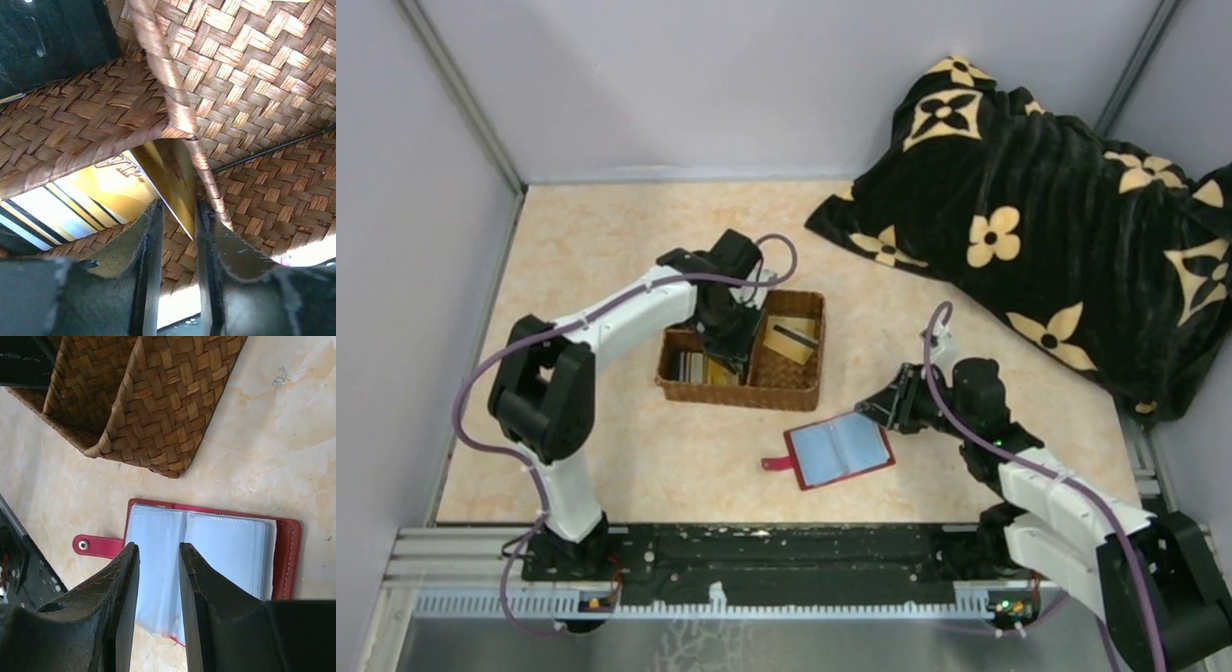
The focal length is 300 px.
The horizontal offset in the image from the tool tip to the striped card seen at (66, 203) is 8 cm left.
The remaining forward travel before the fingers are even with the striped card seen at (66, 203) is 3 cm.
